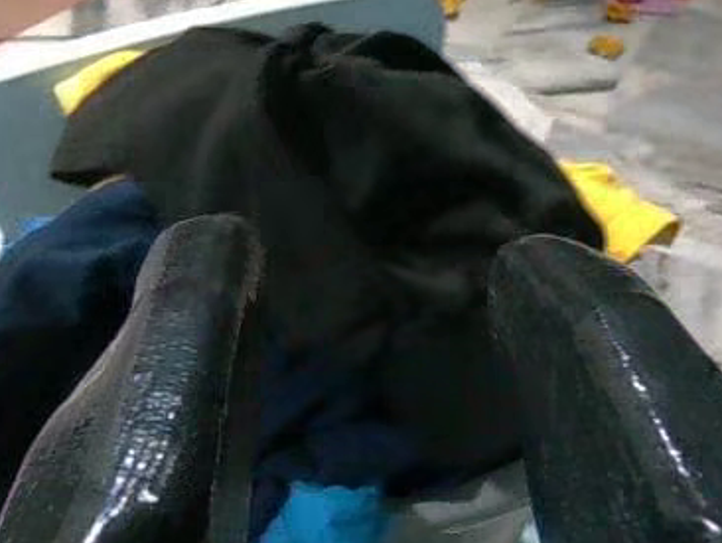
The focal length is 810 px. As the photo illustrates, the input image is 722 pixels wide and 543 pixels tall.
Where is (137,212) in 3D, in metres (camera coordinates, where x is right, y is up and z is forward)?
(-0.083, 0.022, 0.293)

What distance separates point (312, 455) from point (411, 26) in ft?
1.32

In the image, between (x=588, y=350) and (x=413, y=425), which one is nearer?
(x=588, y=350)

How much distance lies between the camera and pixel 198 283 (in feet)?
0.24

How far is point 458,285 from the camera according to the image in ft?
0.93

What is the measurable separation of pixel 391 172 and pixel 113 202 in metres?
0.11

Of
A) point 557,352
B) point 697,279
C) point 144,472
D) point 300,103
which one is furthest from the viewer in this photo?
point 697,279

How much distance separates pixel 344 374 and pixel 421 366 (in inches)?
1.06

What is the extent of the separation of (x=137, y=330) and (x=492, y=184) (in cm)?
25.5

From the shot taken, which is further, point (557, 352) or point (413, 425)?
point (413, 425)

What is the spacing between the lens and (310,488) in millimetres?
296

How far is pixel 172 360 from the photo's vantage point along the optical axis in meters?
0.06

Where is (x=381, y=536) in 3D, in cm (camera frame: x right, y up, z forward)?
(0.7, -9.9, 30.9)

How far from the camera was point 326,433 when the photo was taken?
0.29m

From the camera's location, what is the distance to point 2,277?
0.28 meters

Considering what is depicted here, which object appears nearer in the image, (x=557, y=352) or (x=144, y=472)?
(x=144, y=472)

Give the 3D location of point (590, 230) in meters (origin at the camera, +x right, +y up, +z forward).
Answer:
(0.110, 0.020, 0.390)

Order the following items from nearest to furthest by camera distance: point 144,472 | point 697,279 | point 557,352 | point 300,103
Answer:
point 144,472
point 557,352
point 300,103
point 697,279

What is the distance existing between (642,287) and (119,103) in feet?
1.18

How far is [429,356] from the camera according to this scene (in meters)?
0.28

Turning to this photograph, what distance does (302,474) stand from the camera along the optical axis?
0.30 meters

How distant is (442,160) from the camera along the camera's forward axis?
0.29 m

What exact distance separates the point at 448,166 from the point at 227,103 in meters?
0.09
